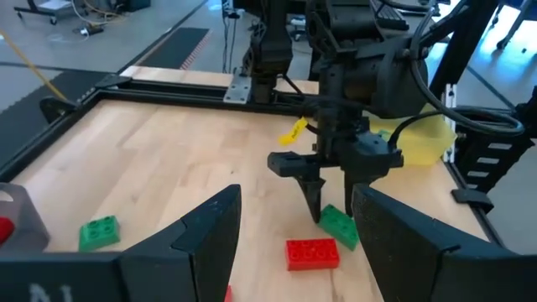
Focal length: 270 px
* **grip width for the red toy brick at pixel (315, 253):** 34 mm
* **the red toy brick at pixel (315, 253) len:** 64 mm
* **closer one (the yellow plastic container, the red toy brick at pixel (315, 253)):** The red toy brick
